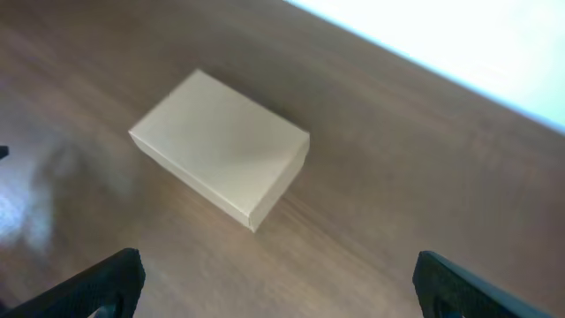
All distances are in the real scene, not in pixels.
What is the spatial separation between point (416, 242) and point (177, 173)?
35.6cm

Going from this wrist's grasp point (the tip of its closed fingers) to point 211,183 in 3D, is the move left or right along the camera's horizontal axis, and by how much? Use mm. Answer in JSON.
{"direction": "left", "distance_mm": 82}

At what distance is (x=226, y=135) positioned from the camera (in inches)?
14.70

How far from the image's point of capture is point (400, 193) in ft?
1.484

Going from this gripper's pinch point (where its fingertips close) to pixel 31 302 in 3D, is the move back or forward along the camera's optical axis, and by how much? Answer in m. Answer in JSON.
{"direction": "back", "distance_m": 0.035}

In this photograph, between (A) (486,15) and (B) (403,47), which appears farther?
(B) (403,47)

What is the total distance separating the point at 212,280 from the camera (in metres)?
0.388

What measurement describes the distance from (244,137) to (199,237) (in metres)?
0.163

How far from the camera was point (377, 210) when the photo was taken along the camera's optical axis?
0.439m

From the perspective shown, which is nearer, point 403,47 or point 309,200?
point 309,200

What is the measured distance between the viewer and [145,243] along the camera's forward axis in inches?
16.12

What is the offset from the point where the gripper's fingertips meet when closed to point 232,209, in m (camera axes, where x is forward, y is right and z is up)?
(0.263, -0.059, -0.030)

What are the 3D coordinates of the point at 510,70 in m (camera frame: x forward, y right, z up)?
(0.494, 0.402, 0.153)

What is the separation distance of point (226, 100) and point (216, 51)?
23.6cm

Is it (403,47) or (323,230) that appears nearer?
(323,230)

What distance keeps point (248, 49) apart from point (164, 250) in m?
0.411

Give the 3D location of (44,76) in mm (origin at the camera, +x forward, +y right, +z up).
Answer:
(547, -454, 157)

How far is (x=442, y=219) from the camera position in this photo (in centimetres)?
43.4

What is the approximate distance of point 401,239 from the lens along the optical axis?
0.419 m

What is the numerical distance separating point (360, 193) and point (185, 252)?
27.6cm

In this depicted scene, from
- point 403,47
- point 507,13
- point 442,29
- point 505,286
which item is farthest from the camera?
point 403,47

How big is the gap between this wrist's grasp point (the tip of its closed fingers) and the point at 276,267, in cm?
32.6

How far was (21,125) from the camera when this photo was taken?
19.49 inches

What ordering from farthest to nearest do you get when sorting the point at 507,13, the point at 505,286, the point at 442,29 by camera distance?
the point at 442,29 > the point at 507,13 > the point at 505,286

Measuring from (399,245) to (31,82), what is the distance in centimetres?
71.2

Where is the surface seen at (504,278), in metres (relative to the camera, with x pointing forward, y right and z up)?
(0.397, 0.314, -0.169)

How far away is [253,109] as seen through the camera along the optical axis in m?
0.394
